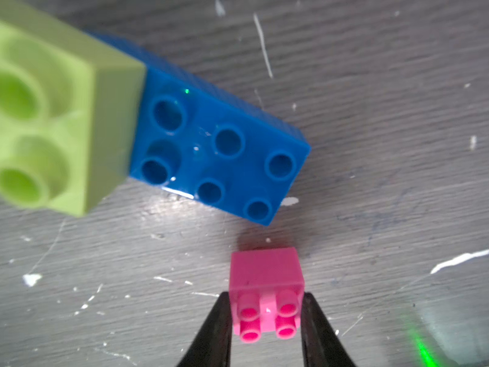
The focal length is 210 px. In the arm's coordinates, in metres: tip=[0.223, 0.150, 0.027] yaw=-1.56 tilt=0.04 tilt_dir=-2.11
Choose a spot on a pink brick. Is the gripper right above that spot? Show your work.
Pink brick: at (265, 272)
Spot straight below the gripper: (273, 302)
Error right in the picture ≈ -0.004 m
Error up in the picture ≈ 0.013 m
Picture right, in the arm's axes = (cos(yaw), sin(yaw)) = (cos(-1.56), sin(-1.56)) = (0.011, -1.000)
Picture up, in the arm's axes = (-sin(yaw), cos(yaw)) = (1.000, 0.011)
Move = error right × picture right + error up × picture up = -0.004 × (0.011, -1.000) + 0.013 × (1.000, 0.011) = (0.013, 0.004) m
New position = tip + move = (0.223, 0.150) + (0.013, 0.004) = (0.236, 0.154) m
Length of the move = √(0.013² + 0.004²) = 0.014 m
Lined up (within 0.02 m)? 0.014 < 0.02, so yes
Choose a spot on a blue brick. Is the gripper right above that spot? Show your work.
Blue brick: at (217, 149)
Spot straight below the gripper: (273, 302)
Error right in the picture ≈ -0.016 m
Error up in the picture ≈ 0.071 m
Picture right, in the arm's axes = (cos(yaw), sin(yaw)) = (cos(-1.56), sin(-1.56)) = (0.011, -1.000)
Picture up, in the arm's axes = (-sin(yaw), cos(yaw)) = (1.000, 0.011)
Move = error right × picture right + error up × picture up = -0.016 × (0.011, -1.000) + 0.071 × (1.000, 0.011) = (0.071, 0.017) m
New position = tip + move = (0.223, 0.150) + (0.071, 0.017) = (0.294, 0.167) m
Length of the move = √(0.071² + 0.017²) = 0.073 m
Lined up (within 0.02 m)? 0.073 ≥ 0.02, so no
